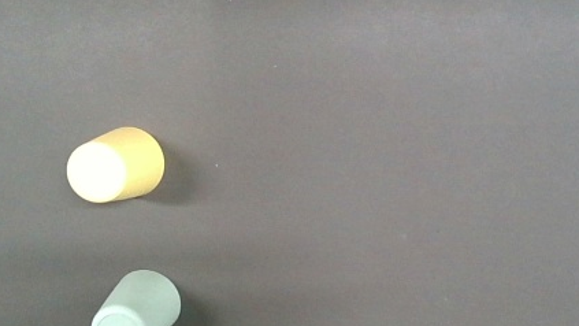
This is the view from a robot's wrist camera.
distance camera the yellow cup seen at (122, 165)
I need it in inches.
19.4 in.
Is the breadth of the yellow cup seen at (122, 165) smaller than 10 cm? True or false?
True.
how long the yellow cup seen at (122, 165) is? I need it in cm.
10.2 cm.
